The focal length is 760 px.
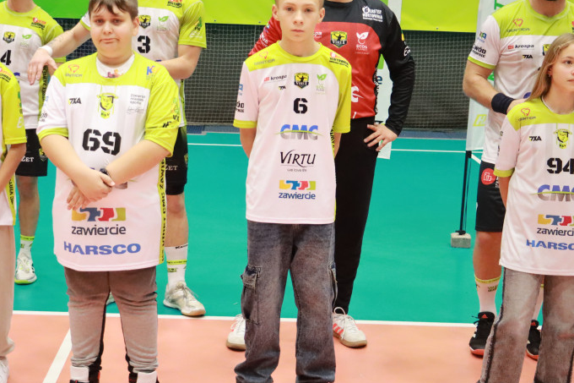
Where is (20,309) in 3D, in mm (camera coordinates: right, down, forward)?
(-1634, 721, 4624)

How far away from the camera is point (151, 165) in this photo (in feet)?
10.4

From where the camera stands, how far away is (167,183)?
4648mm

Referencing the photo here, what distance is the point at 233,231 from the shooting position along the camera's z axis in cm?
637

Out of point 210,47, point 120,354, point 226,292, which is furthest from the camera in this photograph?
point 210,47

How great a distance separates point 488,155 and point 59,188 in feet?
7.64

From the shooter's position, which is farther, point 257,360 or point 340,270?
point 340,270

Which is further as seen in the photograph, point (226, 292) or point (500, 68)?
point (226, 292)

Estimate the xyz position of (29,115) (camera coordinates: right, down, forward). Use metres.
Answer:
(-1.75, -0.51, 5.06)

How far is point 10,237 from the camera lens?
11.7ft

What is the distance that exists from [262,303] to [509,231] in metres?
1.17

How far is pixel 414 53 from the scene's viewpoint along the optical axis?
10218mm

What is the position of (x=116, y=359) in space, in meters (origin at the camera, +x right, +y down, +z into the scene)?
(-0.89, 0.88, 3.97)

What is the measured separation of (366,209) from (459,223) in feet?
8.98

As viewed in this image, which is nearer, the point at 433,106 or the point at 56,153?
the point at 56,153

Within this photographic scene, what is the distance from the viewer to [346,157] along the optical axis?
4107 mm

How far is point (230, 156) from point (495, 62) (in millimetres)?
5001

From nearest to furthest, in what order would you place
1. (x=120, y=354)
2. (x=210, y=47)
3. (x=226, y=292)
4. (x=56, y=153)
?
1. (x=56, y=153)
2. (x=120, y=354)
3. (x=226, y=292)
4. (x=210, y=47)

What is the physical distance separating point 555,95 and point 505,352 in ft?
3.83

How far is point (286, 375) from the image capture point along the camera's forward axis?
3.95m

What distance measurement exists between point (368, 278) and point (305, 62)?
8.18 ft

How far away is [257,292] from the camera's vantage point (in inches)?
134

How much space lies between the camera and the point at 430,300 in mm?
5118
